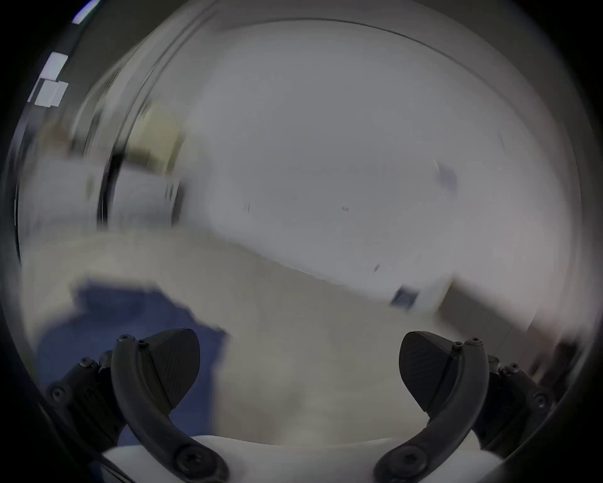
Based on this photo, what's the distance between the surface at (385, 212) and the surface at (297, 181), in metres? A rough figure will do.
=> 0.62 m
Depth order question: does the surface at (321, 392) come after the surface at (363, 235) going away from the camera?
=> no
Measure the straight-line distance from the surface at (363, 235) to the surface at (378, 213). I need it in metres. A rough figure will do.
=> 0.17 m
what is distance of the surface at (378, 213) to the camera
I need it in metres. A rough figure will do.
=> 1.09 m
